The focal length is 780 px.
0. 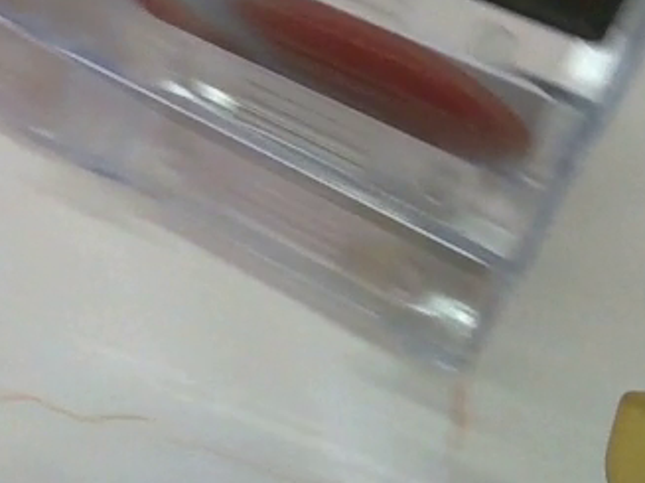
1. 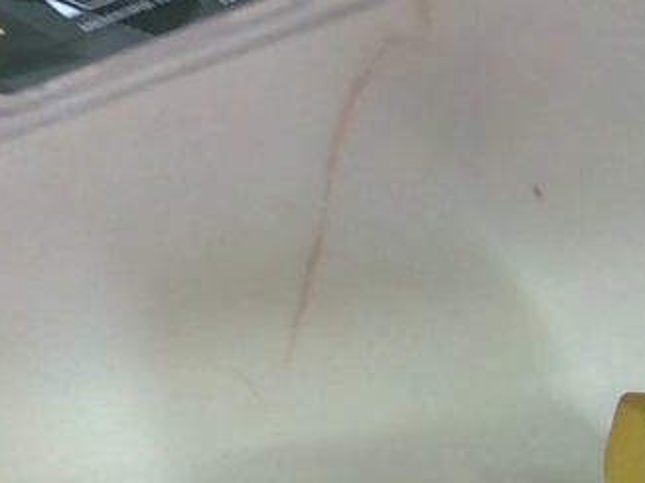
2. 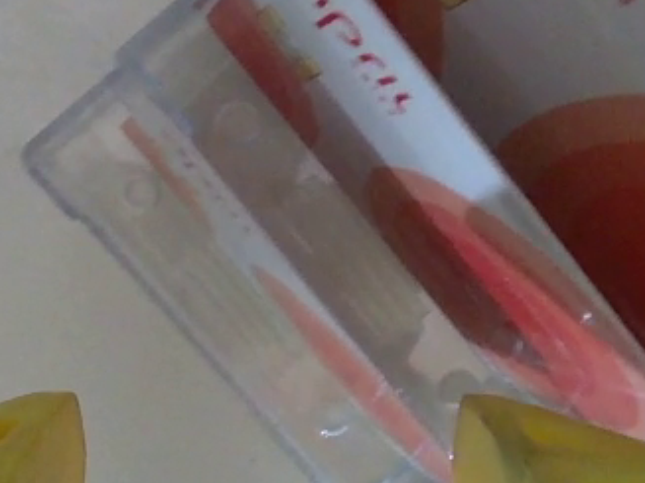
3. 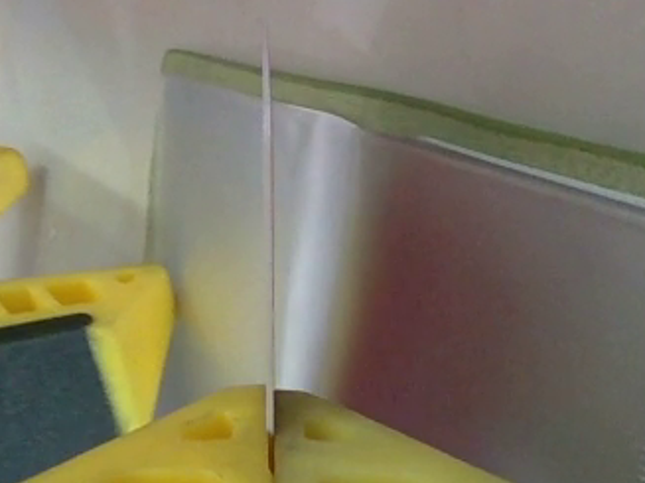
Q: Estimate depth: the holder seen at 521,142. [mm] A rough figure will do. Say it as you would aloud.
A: one hundred seventeen millimetres
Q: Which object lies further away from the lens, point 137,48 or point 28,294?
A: point 137,48
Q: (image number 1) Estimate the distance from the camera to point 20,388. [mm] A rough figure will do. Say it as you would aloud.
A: one hundred eighty-four millimetres
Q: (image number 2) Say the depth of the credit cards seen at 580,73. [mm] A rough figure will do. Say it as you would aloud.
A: eighty-four millimetres
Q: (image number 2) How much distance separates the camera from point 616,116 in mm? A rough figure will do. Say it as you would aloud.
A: eighty-five millimetres
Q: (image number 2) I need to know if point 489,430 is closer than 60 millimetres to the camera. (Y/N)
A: N
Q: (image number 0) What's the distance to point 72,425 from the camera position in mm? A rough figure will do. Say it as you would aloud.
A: two hundred six millimetres
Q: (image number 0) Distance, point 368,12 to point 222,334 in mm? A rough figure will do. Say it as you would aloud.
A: eighty-four millimetres
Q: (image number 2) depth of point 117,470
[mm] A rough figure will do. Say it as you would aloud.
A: one hundred sixty-four millimetres
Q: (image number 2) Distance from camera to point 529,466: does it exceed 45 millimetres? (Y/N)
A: Y
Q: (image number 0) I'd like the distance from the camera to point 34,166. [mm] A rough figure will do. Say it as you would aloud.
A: two hundred two millimetres
